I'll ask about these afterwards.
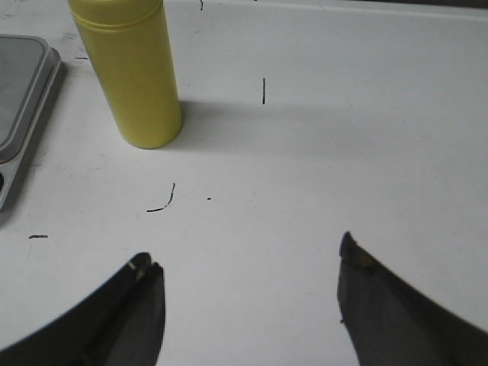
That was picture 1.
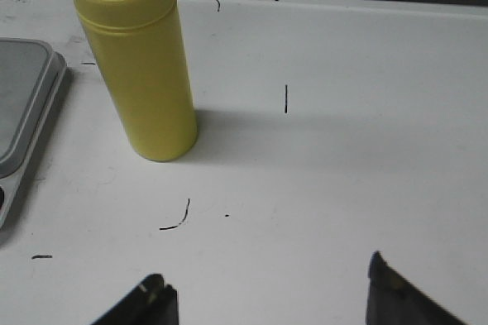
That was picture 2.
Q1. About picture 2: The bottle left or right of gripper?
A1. left

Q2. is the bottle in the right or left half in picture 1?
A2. left

